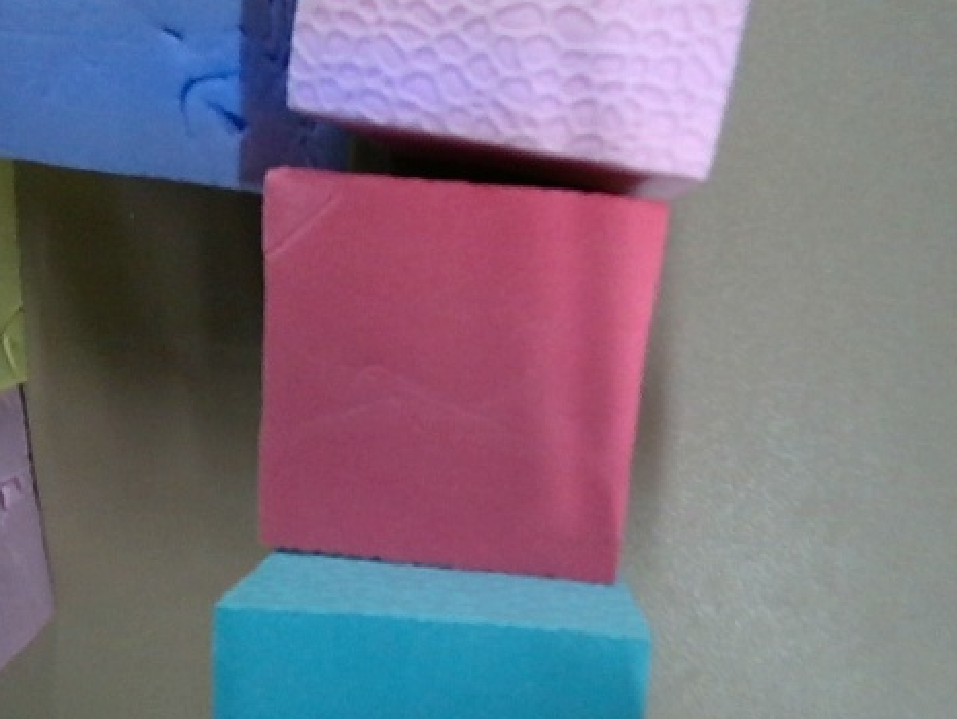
[request] In this image, is the pink block at (x=457, y=328) narrower than 2.6 centimetres?
[reply] no
